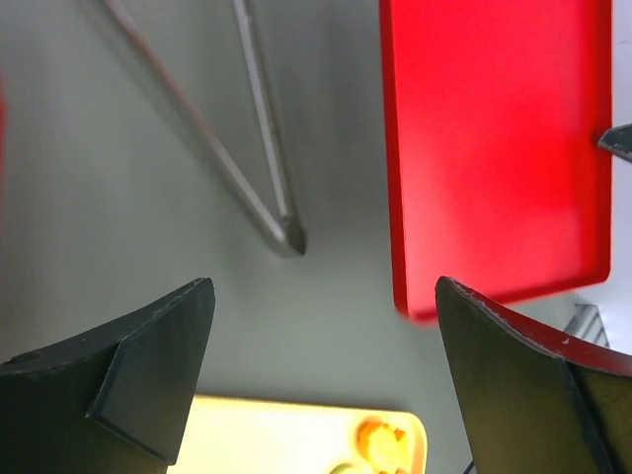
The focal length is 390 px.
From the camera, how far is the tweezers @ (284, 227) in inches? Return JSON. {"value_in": 12.1}
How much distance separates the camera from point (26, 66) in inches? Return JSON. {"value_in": 8.5}
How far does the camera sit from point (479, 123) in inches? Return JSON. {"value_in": 9.7}
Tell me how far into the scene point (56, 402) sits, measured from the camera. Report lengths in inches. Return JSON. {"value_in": 2.6}
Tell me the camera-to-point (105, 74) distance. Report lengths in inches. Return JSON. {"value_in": 9.4}
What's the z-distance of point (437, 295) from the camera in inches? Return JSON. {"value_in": 5.7}
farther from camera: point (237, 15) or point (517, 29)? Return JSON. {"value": "point (237, 15)"}
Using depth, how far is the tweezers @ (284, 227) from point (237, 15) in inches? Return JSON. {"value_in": 6.7}
